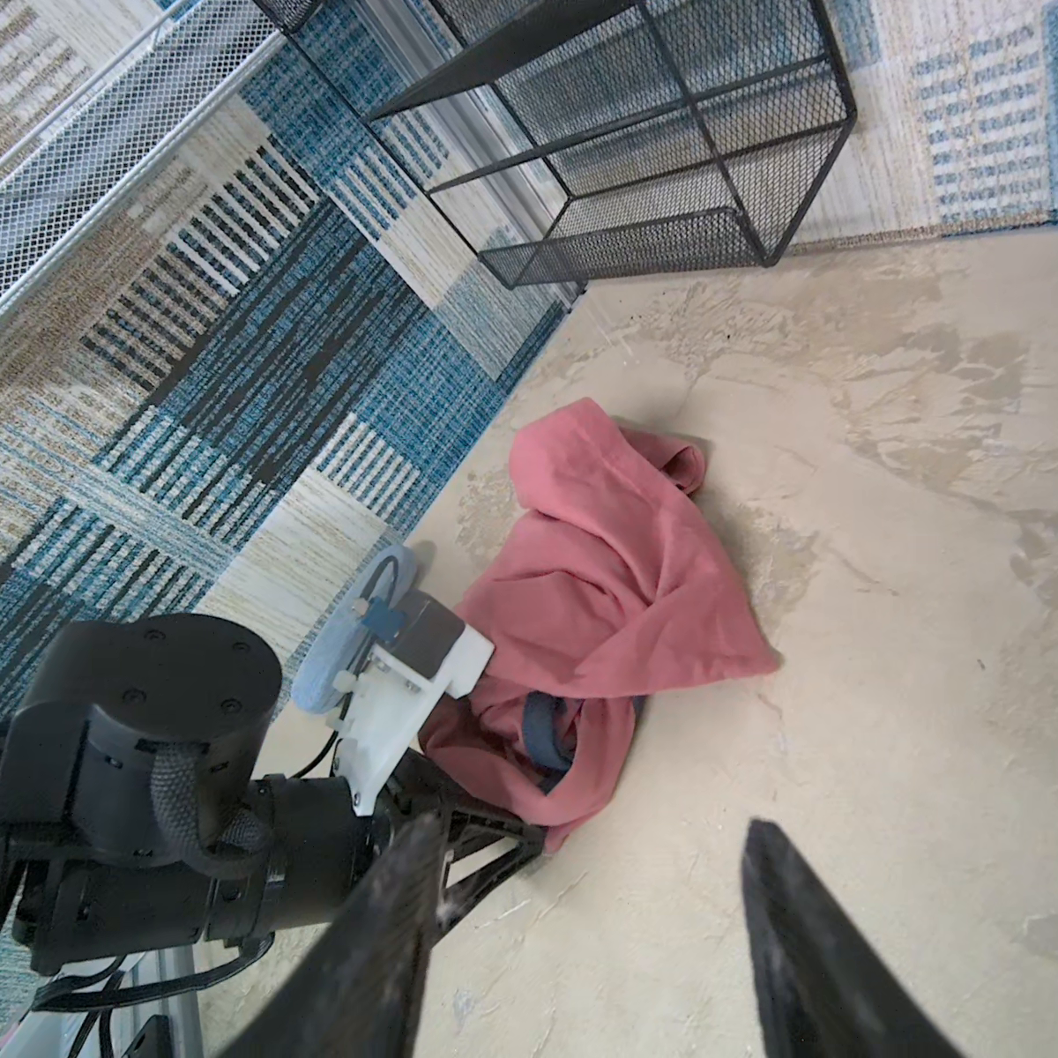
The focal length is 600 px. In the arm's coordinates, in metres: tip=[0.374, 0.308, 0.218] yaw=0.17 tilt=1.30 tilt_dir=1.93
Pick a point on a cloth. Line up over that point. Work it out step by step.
Cloth: pixel (605, 587)
Spot straight below the gripper: (901, 1016)
Error right in the image ≈ -0.080 m
Error up in the image ≈ 0.177 m
Image right, in the arm's axes = (cos(yaw), sin(yaw)) = (cos(0.17), sin(0.17)) = (0.986, 0.169)
Image up, in the arm's axes = (-sin(yaw), cos(yaw)) = (-0.169, 0.986)
Move = error right × image right + error up × image up = -0.080 × (0.986, 0.169) + 0.177 × (-0.169, 0.986) = (-0.109, 0.161) m
Goal = tip + move = (0.374, 0.308) + (-0.109, 0.161) = (0.265, 0.469) m
Length of the move = √((-0.109)² + 0.161²) = 0.194 m
Lined up already (within 0.02 m)? 0.194 ≥ 0.02, so no
